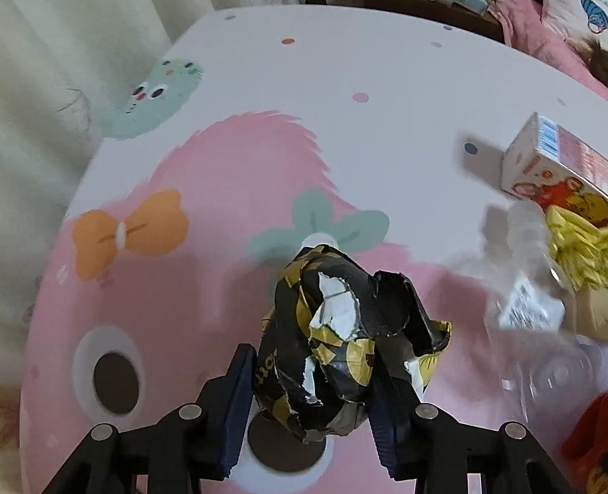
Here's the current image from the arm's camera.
69 millimetres — is the crumpled black-and-yellow wrapper near (343, 345) closer than that to the camera?
Options: No | Yes

No

I need to know which of the tabletop near (243, 87) and the spot at (448, 192) is farther from the camera.
Options: the spot at (448, 192) | the tabletop near (243, 87)

the tabletop near (243, 87)

Which one is closer to the lens, the spot at (254, 34) or the spot at (463, 323), in this image?
Options: the spot at (463, 323) | the spot at (254, 34)

the spot at (463, 323)

As seen in the photo, which lies farther from the camera: the spot at (554, 253) or the spot at (181, 174)?
Options: the spot at (554, 253) | the spot at (181, 174)

the spot at (181, 174)

